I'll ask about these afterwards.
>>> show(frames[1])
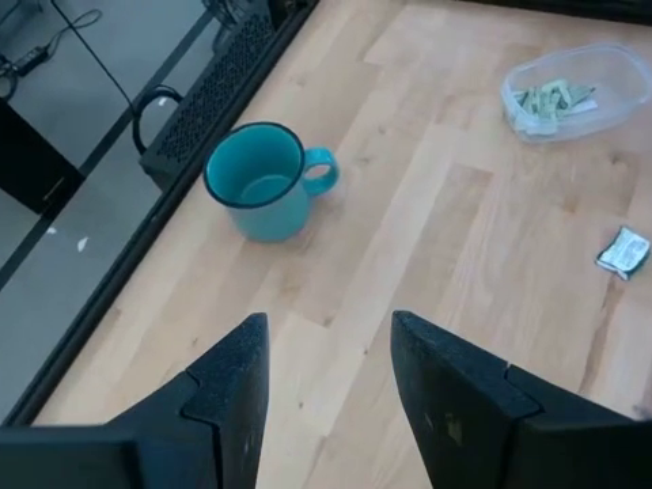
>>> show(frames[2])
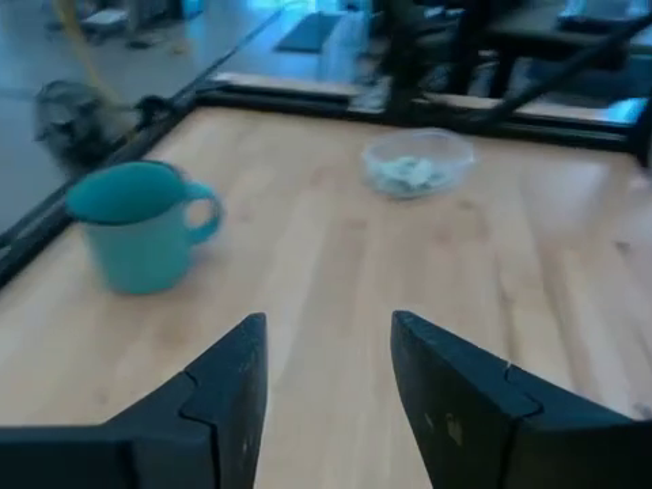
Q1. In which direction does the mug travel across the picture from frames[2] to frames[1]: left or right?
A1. Right.

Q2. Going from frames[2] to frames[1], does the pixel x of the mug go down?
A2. No.

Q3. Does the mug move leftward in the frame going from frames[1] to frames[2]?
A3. Yes.

